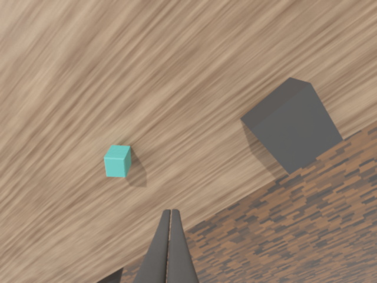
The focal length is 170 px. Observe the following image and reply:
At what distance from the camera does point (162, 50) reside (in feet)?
0.532

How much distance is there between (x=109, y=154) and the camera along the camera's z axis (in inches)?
7.37

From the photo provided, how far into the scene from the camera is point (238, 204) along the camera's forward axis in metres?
1.257

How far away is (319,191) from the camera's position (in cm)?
124.1

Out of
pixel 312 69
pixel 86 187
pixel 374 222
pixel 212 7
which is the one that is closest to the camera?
pixel 212 7

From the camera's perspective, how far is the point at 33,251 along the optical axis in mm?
292

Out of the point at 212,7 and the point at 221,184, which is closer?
the point at 212,7

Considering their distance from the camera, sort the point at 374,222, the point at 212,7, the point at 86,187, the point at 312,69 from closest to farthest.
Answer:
the point at 212,7, the point at 312,69, the point at 86,187, the point at 374,222

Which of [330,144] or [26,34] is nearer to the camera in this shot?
[26,34]

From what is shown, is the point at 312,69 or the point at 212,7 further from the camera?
the point at 312,69

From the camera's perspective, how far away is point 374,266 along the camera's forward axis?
1.842m

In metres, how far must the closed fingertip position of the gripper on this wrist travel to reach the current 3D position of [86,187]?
0.164

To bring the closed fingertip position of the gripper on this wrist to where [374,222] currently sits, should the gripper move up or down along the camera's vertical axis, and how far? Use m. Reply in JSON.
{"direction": "down", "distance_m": 0.629}

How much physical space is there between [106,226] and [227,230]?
1.331 metres

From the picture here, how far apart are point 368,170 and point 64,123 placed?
167.6cm

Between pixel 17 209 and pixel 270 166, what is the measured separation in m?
0.357

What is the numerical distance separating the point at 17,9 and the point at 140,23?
0.318 ft

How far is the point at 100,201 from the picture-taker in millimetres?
249

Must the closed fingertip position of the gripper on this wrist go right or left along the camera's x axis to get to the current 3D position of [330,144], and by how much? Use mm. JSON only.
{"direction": "right", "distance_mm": 164}

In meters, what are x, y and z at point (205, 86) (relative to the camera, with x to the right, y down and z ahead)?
(0.018, -0.057, 0.180)

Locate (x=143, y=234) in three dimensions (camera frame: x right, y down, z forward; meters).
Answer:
(-0.075, 0.154, 0.289)

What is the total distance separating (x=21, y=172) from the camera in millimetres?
217

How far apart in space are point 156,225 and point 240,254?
1646 millimetres

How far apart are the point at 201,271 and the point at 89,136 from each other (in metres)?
1.949

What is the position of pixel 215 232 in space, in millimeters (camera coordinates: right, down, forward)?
(219, 728, 1396)

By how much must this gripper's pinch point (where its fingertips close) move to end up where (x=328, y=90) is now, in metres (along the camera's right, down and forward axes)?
(0.165, -0.106, 0.062)

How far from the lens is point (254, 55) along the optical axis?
16.9cm
